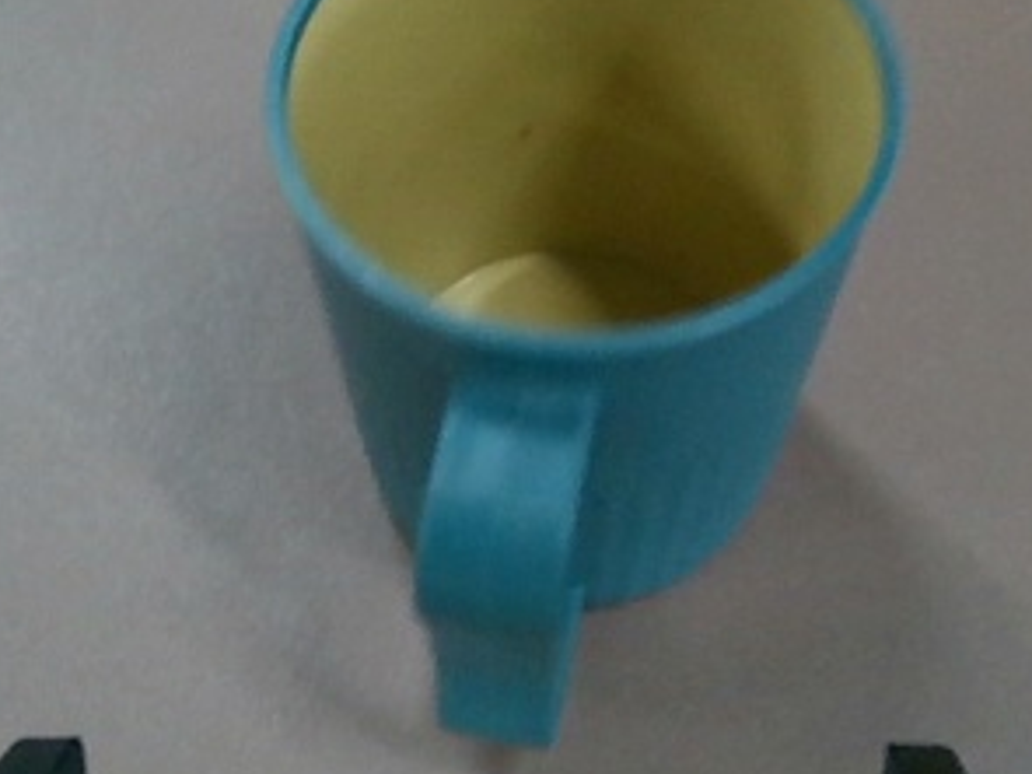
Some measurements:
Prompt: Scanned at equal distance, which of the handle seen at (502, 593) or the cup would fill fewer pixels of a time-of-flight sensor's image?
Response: the handle

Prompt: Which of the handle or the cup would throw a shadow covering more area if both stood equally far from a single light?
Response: the cup

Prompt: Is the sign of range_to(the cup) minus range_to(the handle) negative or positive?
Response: positive

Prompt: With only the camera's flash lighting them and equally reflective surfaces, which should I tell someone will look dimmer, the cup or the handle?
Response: the cup

